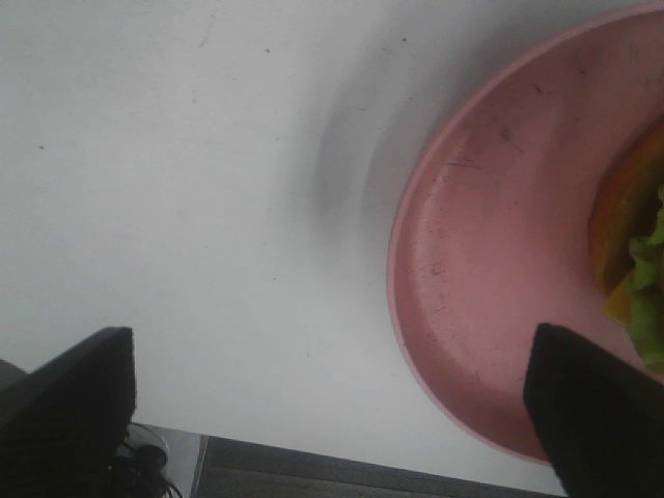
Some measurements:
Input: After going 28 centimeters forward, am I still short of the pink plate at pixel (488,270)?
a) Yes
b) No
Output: b
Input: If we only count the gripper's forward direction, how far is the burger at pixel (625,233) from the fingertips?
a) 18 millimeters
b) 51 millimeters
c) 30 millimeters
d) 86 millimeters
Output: d
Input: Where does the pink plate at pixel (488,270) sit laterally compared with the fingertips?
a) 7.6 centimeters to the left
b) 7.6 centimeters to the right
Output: b
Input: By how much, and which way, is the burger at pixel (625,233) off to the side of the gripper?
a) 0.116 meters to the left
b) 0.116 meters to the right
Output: b
